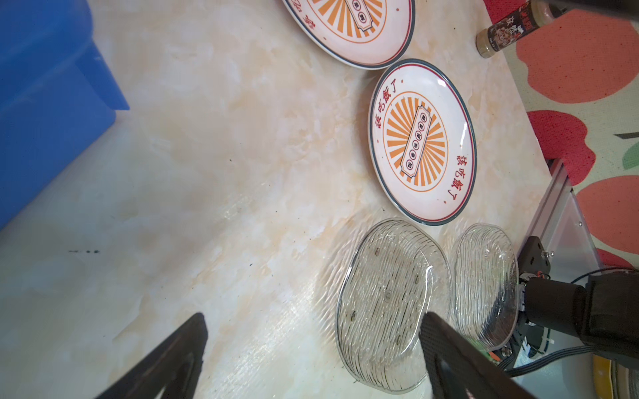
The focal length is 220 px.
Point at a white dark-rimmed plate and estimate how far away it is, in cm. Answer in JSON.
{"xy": [420, 126], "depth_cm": 27.4}
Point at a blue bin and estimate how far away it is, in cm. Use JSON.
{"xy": [61, 94], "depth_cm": 9.1}
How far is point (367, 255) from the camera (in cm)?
22.9
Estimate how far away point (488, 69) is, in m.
0.364
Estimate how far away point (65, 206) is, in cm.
13.3
